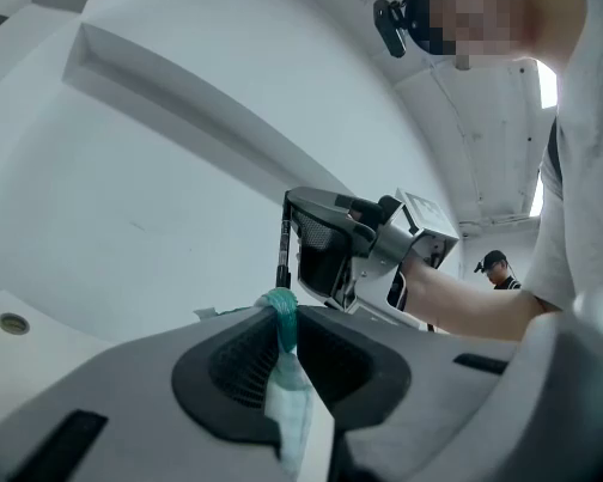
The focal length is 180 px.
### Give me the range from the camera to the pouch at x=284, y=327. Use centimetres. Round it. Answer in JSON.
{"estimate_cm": 11}

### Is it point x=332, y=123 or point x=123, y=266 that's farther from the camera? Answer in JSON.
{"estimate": "point x=332, y=123"}

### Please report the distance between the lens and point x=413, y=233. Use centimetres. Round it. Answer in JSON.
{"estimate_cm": 15}

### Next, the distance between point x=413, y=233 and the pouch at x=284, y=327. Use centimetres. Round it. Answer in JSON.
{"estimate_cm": 13}

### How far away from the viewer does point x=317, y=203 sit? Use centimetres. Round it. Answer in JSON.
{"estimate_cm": 18}

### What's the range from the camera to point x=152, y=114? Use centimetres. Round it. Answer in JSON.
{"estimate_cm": 39}

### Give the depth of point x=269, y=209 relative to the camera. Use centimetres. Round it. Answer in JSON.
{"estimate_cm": 67}

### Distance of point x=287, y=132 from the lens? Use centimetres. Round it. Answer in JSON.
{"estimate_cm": 54}

